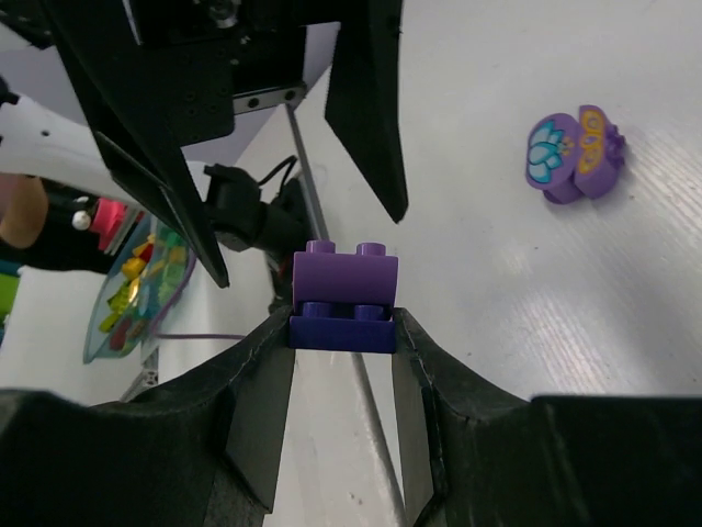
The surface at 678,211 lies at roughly 27.7 cm from the camera.
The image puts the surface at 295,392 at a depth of 51.6 cm.
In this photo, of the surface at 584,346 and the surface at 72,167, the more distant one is the surface at 72,167.
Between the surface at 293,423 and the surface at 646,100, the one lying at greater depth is the surface at 293,423.
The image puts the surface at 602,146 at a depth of 29.4 cm.
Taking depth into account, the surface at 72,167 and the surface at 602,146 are 46.3 cm apart.
